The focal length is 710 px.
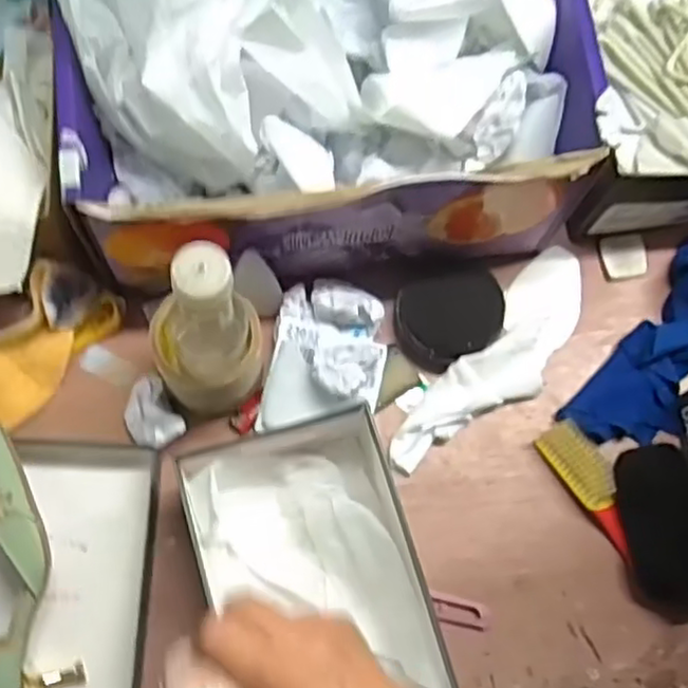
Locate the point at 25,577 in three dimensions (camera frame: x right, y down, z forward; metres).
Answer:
(-0.242, 0.177, 0.494)

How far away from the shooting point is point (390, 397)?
2.106 ft

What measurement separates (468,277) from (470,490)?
0.19 metres

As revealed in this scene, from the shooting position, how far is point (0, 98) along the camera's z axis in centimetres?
65.5

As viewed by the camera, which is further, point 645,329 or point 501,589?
point 645,329

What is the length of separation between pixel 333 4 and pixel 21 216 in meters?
0.30

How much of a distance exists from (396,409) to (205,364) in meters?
0.18

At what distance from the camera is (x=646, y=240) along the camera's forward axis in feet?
2.36

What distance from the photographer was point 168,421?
58.3 centimetres

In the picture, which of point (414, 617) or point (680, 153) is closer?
point (414, 617)

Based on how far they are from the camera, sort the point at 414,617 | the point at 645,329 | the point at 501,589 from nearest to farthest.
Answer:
the point at 414,617, the point at 501,589, the point at 645,329

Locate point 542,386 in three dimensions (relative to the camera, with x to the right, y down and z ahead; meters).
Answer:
(0.171, 0.045, 0.653)

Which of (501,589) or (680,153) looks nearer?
(501,589)

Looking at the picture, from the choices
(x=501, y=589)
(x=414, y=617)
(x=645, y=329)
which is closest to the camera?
(x=414, y=617)

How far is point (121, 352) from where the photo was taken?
652 mm

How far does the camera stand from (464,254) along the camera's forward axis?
2.208ft

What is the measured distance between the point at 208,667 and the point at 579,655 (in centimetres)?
38.3

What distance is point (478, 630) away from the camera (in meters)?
0.57

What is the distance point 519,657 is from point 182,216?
43.9 cm

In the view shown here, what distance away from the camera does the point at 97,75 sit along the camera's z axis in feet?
1.90

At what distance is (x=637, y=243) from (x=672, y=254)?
31mm

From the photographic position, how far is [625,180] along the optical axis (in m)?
0.75

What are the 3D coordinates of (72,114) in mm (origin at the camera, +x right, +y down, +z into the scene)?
(-205, -162, 558)
